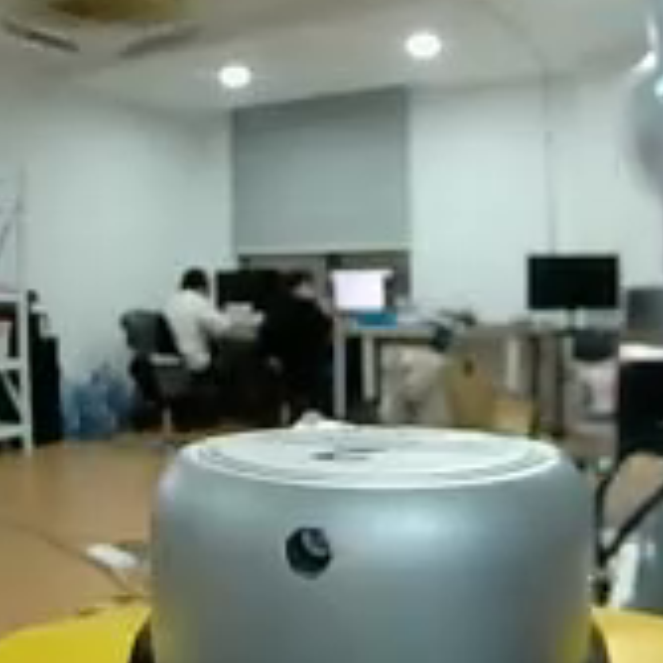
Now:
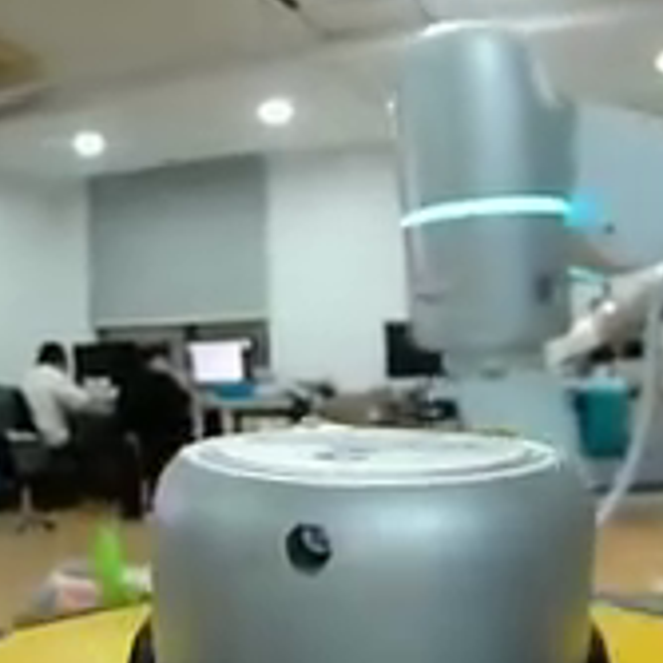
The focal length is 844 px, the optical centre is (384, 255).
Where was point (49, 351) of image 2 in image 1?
[192, 277]
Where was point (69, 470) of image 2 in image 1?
[210, 393]
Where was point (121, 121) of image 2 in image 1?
[267, 55]
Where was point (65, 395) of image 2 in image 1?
[208, 320]
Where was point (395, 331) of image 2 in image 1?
[536, 264]
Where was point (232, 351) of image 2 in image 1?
[373, 279]
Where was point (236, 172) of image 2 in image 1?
[379, 105]
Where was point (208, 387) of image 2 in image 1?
[350, 314]
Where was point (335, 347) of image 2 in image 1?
[476, 277]
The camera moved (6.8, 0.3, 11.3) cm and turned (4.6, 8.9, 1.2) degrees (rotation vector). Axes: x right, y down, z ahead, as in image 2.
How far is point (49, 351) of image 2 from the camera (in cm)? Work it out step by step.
In image 1: (192, 277)
Lens distortion: too large to triangulate
Depth ≈ 573.6 cm
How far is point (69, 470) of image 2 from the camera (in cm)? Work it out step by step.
In image 1: (210, 393)
Lens distortion: too large to triangulate
Depth ≈ 507.5 cm
